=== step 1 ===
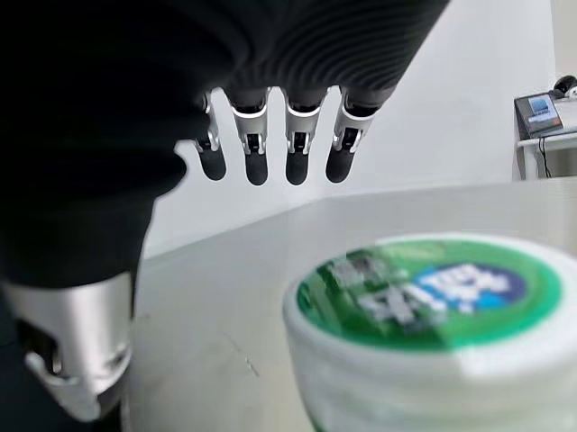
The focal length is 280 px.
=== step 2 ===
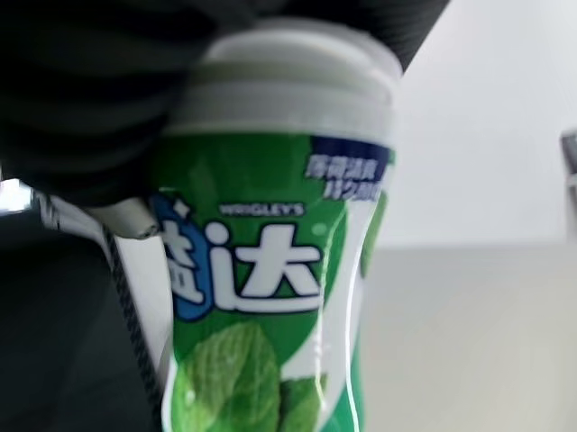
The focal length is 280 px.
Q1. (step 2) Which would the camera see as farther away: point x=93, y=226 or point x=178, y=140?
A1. Point x=93, y=226.

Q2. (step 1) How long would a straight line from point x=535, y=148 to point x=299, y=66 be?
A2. 160.3 cm.

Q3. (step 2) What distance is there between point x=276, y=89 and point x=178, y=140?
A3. 2.1 cm.

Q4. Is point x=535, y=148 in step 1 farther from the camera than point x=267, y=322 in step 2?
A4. Yes.

